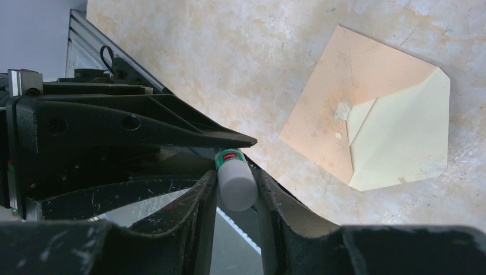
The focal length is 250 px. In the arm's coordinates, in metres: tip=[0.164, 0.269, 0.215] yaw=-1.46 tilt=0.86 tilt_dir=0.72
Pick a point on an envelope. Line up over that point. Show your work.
Envelope: at (367, 124)
Spot straight below the gripper: (327, 128)
Gap right in the picture: about 0.045 m
Gap up in the picture: about 0.009 m
Picture right, in the arm's axes = (cos(yaw), sin(yaw)) = (cos(-1.46), sin(-1.46)) = (0.111, -0.994)
Picture up, in the arm's axes = (-sin(yaw), cos(yaw)) = (0.994, 0.111)
Move = gap right * picture right + gap up * picture up = 0.045 * (0.111, -0.994) + 0.009 * (0.994, 0.111) = (0.014, -0.044) m
New position = tip + move = (0.164, 0.269) + (0.014, -0.044) = (0.178, 0.225) m
Distance to move = sqrt(0.014^2 + (-0.044)^2) = 0.046 m
Lined up before moving (within 0.02 m)? 0.046 >= 0.02, so no
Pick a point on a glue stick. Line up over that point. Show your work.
Glue stick: at (238, 189)
Spot straight below the gripper: (327, 128)
Gap right in the picture: about 0.014 m (measured in the arm's xy plane; from this camera angle, the point appears left of the landing spot)
Gap up in the picture: about -0.001 m
Picture right, in the arm's axes = (cos(yaw), sin(yaw)) = (cos(-1.46), sin(-1.46)) = (0.111, -0.994)
Picture up, in the arm's axes = (-sin(yaw), cos(yaw)) = (0.994, 0.111)
Move = gap right * picture right + gap up * picture up = 0.014 * (0.111, -0.994) + (-0.001) * (0.994, 0.111) = (0.001, -0.014) m
New position = tip + move = (0.164, 0.269) + (0.001, -0.014) = (0.165, 0.255) m
Distance to move = sqrt(0.001^2 + (-0.014)^2) = 0.014 m
Lined up before moving (within 0.02 m)? 0.014 < 0.02, so yes
